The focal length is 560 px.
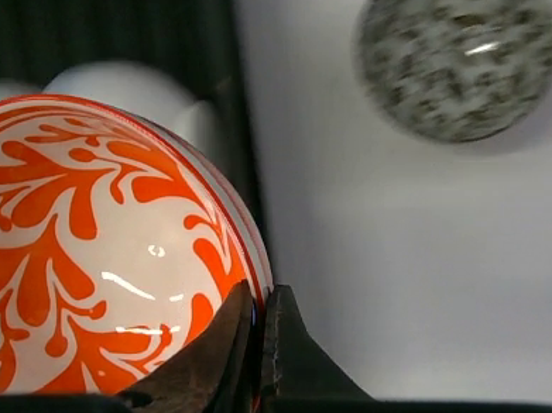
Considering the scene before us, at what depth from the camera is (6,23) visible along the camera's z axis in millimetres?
404

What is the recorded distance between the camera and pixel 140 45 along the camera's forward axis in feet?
1.28

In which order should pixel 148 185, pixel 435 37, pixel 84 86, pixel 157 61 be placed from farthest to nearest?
pixel 157 61
pixel 435 37
pixel 84 86
pixel 148 185

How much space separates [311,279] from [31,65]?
25.3 cm

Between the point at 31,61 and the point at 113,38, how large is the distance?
0.06 metres

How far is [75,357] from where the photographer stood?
0.19 meters

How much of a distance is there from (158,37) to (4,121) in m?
0.25

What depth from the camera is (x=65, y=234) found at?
0.19 meters

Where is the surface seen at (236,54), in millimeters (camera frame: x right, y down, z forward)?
(-24, -94, 347)

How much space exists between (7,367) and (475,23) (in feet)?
1.06

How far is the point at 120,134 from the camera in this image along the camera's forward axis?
0.16 m

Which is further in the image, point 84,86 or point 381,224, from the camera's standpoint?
point 381,224

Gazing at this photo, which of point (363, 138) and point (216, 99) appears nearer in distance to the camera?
point (216, 99)

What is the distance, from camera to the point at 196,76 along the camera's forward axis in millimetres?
343

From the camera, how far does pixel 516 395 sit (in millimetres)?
373

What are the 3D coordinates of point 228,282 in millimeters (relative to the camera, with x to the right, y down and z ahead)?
(-15, 25, 178)

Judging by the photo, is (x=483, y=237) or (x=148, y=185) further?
(x=483, y=237)

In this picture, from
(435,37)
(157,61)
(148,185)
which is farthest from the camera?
(157,61)

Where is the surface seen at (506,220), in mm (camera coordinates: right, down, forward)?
(158, 10, 378)

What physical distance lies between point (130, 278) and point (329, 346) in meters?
0.23

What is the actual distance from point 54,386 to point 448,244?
27.9 centimetres

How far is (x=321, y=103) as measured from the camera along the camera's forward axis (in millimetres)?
401

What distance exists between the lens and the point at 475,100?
344mm
